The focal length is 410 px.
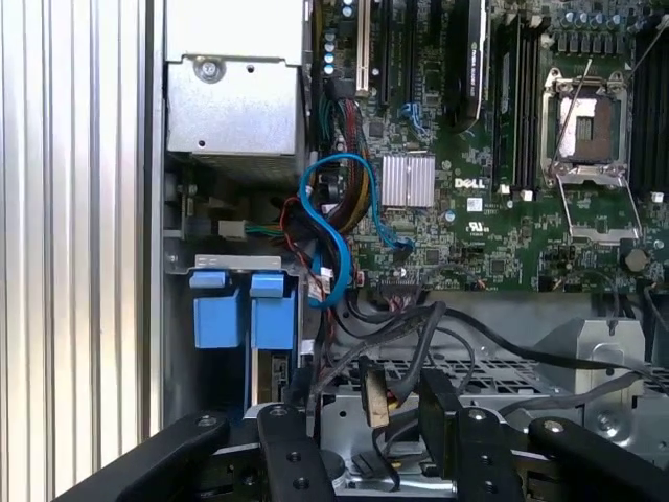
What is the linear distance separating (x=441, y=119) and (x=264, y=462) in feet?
1.052

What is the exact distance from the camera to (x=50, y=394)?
36.8 centimetres

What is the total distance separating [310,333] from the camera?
0.297 meters

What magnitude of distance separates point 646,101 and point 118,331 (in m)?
0.502

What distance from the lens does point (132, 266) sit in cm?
36.4

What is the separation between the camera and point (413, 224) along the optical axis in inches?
13.77

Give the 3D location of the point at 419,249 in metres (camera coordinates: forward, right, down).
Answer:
(0.352, 0.071, -0.006)

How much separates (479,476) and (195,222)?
0.189 metres

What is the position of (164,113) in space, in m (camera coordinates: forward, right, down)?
(0.199, -0.083, -0.069)

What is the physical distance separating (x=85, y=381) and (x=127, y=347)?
0.161 feet

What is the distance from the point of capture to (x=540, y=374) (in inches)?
12.60

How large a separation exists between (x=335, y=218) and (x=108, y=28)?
0.265m

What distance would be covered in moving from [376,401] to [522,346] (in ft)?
0.863

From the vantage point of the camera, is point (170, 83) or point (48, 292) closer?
point (170, 83)

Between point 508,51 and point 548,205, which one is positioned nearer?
point 508,51

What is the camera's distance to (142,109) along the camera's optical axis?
35.9cm

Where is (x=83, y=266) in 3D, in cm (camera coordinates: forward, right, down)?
(36.1, -22.3, 0.9)

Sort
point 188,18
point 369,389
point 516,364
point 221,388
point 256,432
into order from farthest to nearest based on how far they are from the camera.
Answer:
point 516,364
point 221,388
point 188,18
point 369,389
point 256,432

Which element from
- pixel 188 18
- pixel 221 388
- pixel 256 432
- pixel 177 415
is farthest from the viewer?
pixel 221 388

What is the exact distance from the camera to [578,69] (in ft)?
1.143

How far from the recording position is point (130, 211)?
36.1cm

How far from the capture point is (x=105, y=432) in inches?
14.62

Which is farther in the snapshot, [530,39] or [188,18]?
[530,39]
